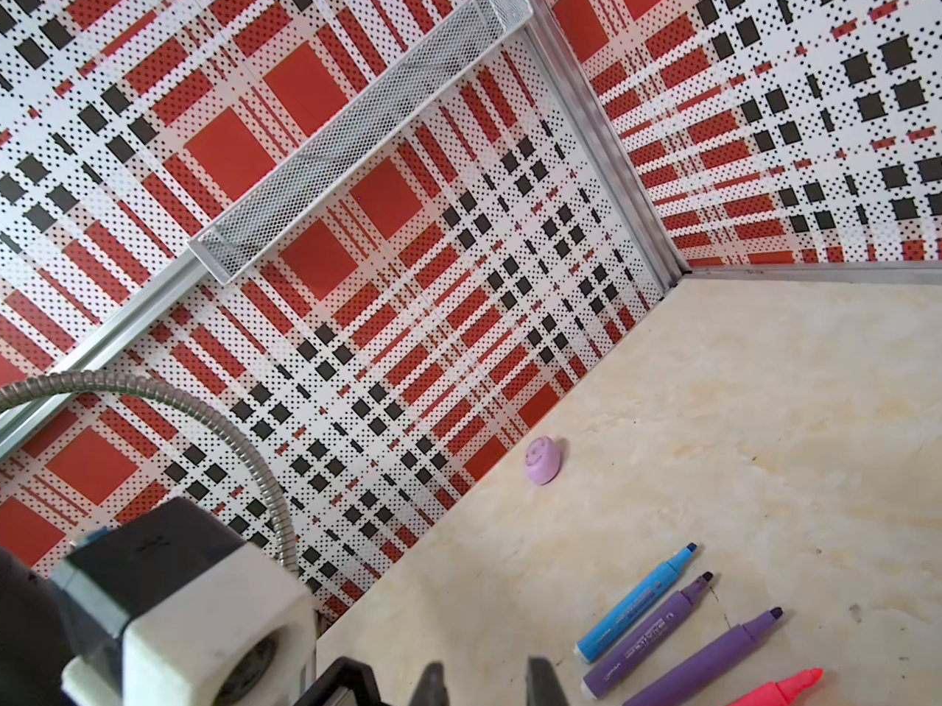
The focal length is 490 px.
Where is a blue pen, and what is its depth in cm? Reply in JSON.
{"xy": [663, 577], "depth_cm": 38.5}
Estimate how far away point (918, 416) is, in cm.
35.6
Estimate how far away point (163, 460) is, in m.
0.61
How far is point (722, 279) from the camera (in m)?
0.67
